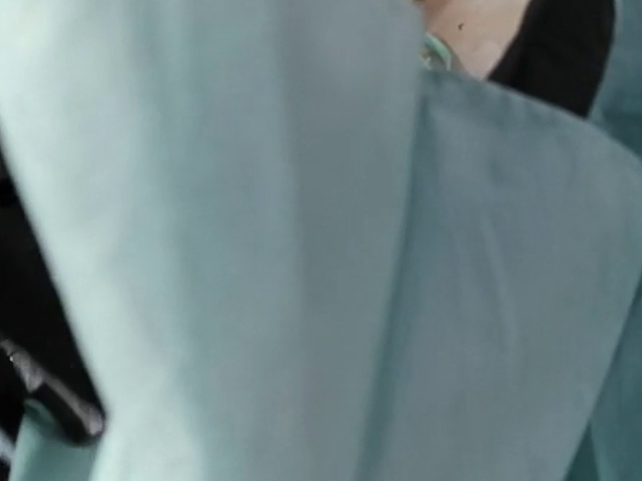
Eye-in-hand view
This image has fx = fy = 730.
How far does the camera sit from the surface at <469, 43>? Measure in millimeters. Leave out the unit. 423
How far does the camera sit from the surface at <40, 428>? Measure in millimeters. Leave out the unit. 191
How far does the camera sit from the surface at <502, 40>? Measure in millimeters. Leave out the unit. 409
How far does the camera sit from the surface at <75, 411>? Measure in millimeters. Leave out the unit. 190
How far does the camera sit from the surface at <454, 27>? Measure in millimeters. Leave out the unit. 437
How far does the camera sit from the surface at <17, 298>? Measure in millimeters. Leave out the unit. 180
